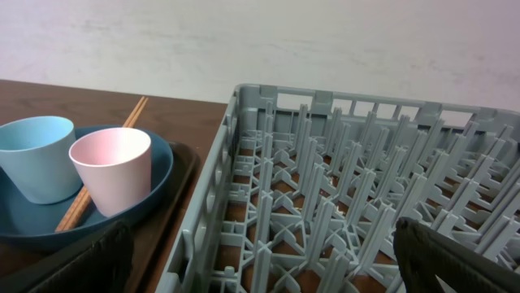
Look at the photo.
Q1. lateral offset of the large round blue plate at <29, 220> from the end effector's fingertips. Tell me briefly.
A1. About 25.0 cm to the left.

Q2. Depth reading at the pink cup at <110, 154>? Answer in a sentence.
A2. The pink cup at <110, 154> sits about 30.6 cm away.

Q3. how far forward along the tool axis is the large round blue plate relative to the finger tips
Tell me briefly.
A3. Around 15.2 cm forward.

Q4. In this picture, the light blue cup at <36, 137> is left of the gripper or right? Tell me briefly.
A4. Confirmed: left.

Q5. Does the pink cup at <110, 154> appear on the right-hand side relative to the gripper?
A5. no

Q6. Estimate how far from the lens the light blue cup at <36, 137> is. Tell me briefly.
A6. 31.1 cm or so.

